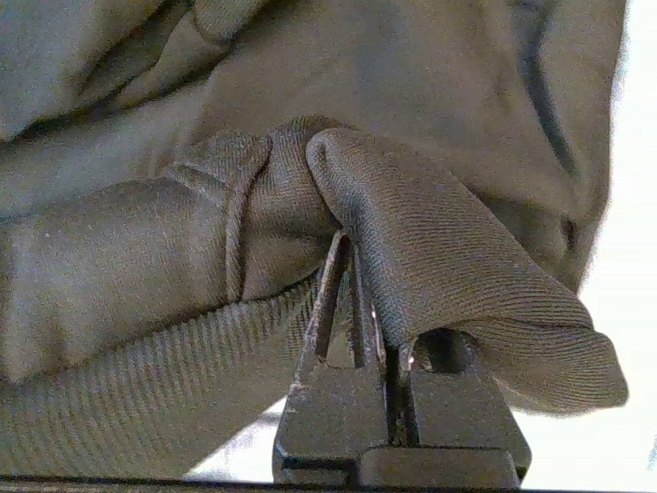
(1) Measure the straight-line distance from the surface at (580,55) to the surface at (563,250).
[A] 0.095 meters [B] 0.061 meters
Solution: A
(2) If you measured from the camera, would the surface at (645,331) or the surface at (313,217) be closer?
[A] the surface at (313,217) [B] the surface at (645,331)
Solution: A
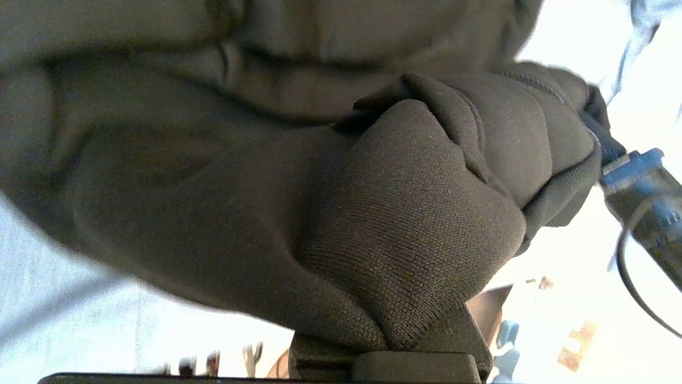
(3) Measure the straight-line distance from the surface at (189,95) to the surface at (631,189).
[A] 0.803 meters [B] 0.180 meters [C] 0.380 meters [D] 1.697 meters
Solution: C
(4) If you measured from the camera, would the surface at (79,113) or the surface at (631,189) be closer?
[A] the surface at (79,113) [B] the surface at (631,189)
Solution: A
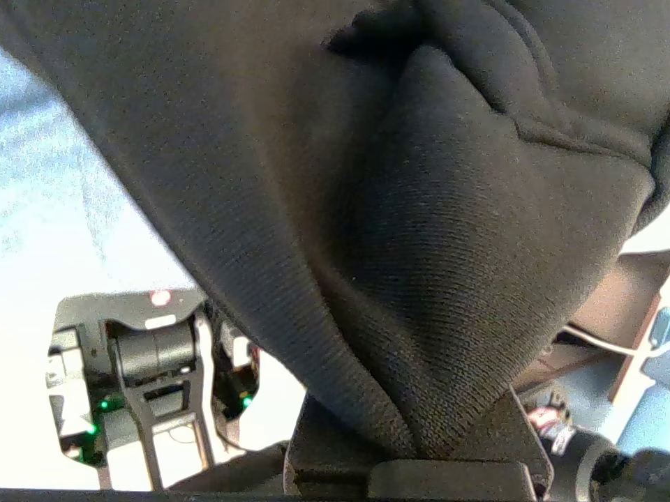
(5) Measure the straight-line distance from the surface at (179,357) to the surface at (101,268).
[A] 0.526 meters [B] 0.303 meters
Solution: A
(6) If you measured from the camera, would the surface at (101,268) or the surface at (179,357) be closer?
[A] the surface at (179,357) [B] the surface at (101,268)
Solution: B
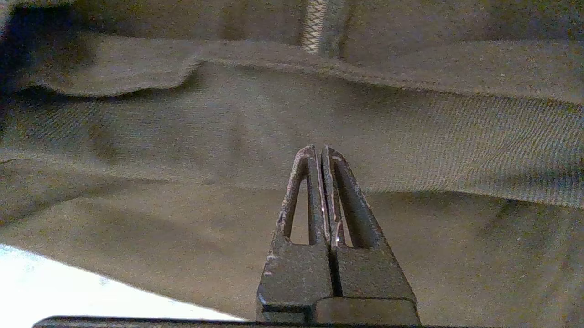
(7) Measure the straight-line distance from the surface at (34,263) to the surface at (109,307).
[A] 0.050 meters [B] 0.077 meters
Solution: B
